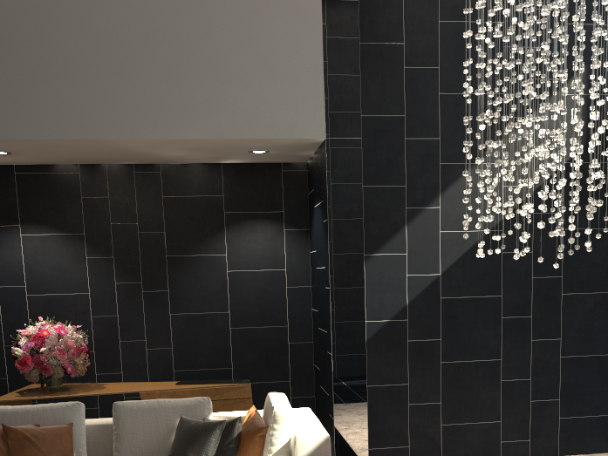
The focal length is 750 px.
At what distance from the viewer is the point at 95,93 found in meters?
6.25

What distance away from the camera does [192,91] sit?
6.34 m

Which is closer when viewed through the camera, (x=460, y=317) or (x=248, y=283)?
(x=460, y=317)

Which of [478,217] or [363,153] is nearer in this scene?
[478,217]

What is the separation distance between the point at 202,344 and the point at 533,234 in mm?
3314

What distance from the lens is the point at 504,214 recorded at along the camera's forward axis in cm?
606

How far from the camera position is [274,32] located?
644 cm

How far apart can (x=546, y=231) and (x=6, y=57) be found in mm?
4536

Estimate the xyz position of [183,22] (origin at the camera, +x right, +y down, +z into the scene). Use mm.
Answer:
(-921, -1538, 6365)

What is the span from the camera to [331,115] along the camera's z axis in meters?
6.45

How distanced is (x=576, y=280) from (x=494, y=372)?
3.57 feet

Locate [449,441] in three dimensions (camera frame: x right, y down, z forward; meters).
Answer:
(1.29, 1.86, 6.39)

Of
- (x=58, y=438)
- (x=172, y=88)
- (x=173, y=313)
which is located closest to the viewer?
(x=58, y=438)

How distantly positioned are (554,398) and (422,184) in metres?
2.24

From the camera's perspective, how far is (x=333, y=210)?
6.40 m

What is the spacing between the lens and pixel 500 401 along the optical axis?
6.46 metres

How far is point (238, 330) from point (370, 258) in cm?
181

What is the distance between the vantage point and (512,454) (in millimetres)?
6449

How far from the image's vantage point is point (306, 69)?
6454mm

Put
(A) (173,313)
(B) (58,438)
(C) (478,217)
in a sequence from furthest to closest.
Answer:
(A) (173,313) > (C) (478,217) > (B) (58,438)

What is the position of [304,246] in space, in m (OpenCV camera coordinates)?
(0.01, 0.19, 7.66)

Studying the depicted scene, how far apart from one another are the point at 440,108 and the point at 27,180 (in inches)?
151

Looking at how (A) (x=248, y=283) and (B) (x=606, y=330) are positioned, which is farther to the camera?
(A) (x=248, y=283)
